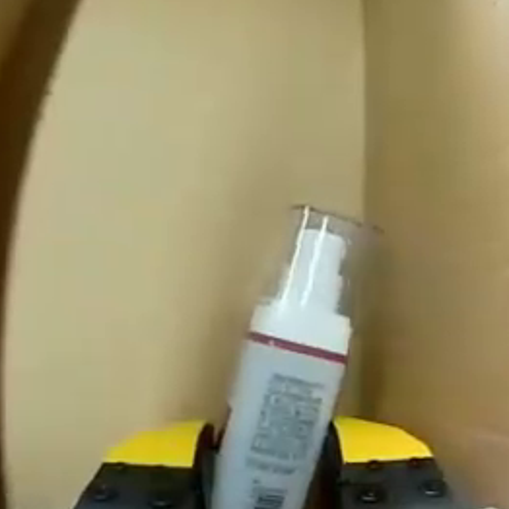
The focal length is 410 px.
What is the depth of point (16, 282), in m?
0.120
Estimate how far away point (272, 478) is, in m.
0.087
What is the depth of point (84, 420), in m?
0.119
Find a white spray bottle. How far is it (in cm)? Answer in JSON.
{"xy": [278, 422], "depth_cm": 9.4}
